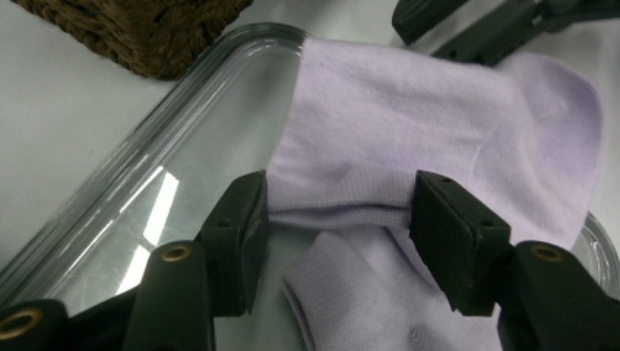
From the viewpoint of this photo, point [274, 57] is 14.0 centimeters away.
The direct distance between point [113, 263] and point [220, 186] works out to 4.2 centimeters.
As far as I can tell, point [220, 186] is 11.8 centimeters from the camera.
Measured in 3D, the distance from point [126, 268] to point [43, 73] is 8.0 centimeters.
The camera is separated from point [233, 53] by 13.4 centimeters.
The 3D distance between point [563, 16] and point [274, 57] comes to 11.6 centimeters.
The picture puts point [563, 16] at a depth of 12.3 centimeters.
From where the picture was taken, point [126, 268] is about 10.3 centimeters away.
